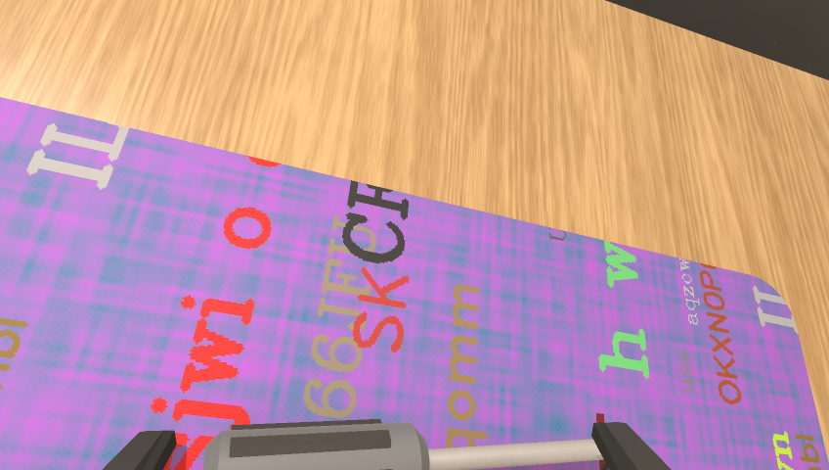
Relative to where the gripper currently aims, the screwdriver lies 4 mm left and 1 mm down.
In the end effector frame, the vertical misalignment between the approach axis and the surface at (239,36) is 87 mm up.
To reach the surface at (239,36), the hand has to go left.
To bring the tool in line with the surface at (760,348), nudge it right.
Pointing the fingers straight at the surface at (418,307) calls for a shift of 9 mm right and 11 mm up.
